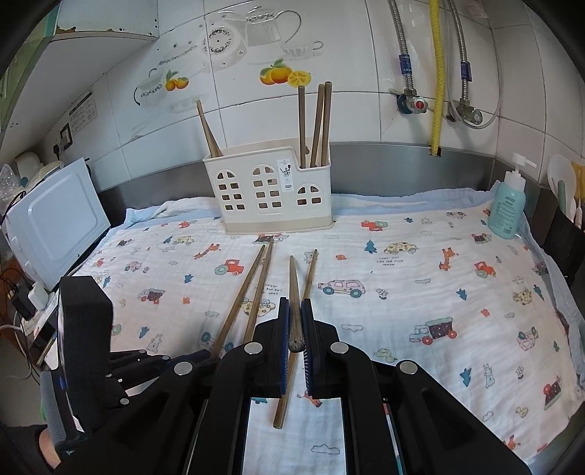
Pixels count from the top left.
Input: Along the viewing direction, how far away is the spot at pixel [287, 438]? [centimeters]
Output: 13.5 centimeters
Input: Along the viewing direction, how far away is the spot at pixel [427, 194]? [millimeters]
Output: 420 millimeters
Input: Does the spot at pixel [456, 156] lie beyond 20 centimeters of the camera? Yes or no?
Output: Yes
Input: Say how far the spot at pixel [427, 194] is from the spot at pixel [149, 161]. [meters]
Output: 0.687 meters
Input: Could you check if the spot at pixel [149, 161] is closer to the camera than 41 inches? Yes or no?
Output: Yes
